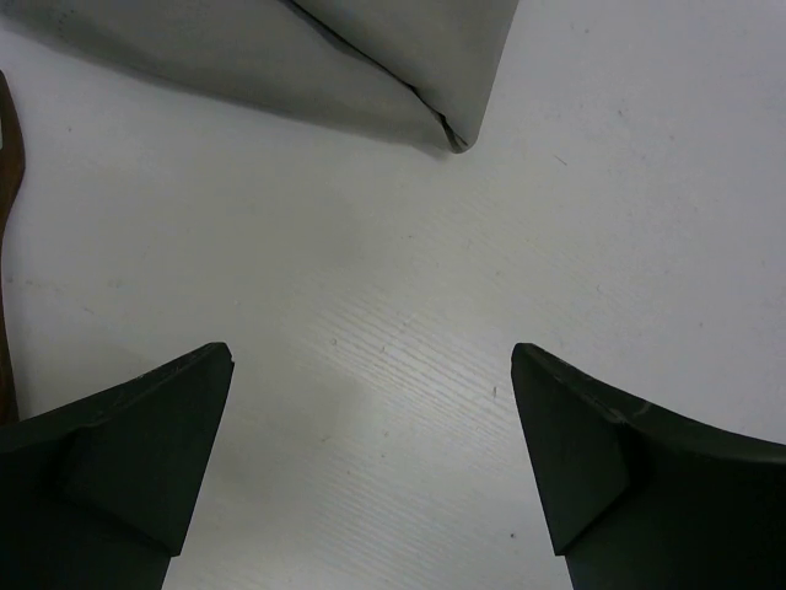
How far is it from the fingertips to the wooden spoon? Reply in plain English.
Approximately 17.9 centimeters.
